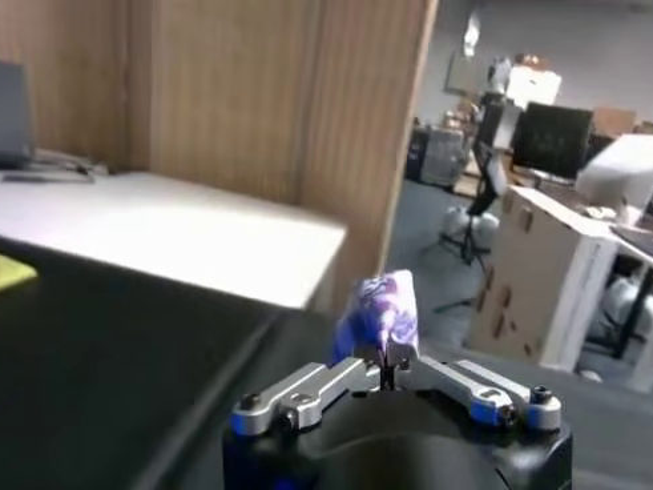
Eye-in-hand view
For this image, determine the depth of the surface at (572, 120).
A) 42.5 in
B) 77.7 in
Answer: B) 77.7 in
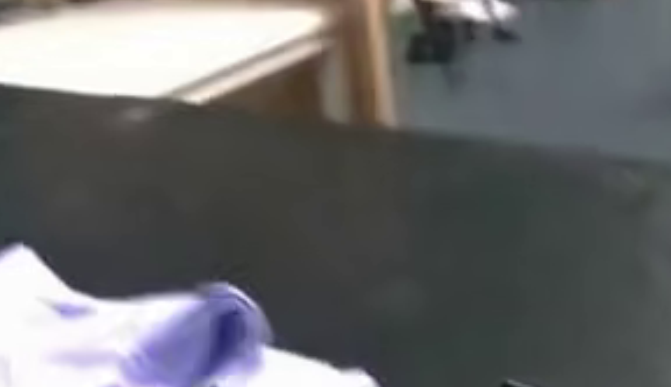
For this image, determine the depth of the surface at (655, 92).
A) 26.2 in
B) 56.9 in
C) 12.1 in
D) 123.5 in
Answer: D) 123.5 in
